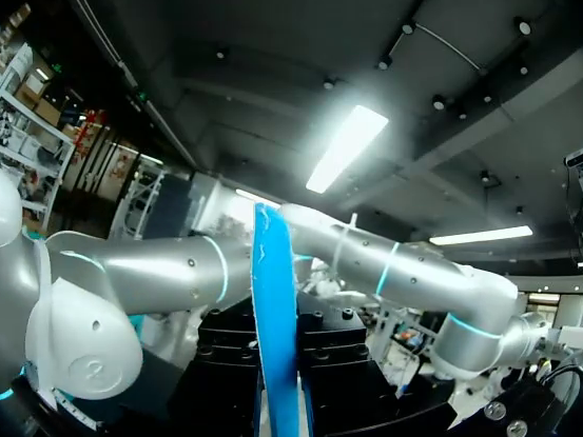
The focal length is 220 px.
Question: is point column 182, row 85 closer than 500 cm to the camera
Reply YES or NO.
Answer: YES

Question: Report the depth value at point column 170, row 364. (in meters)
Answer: Around 0.536 m.

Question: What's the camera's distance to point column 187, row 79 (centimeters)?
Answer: Estimated at 242.3 cm.

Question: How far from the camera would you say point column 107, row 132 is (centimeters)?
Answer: The camera is 283.3 cm from point column 107, row 132.

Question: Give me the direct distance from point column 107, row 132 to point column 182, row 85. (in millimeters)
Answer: It's about 1866 mm.

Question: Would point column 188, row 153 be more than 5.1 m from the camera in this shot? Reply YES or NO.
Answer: NO

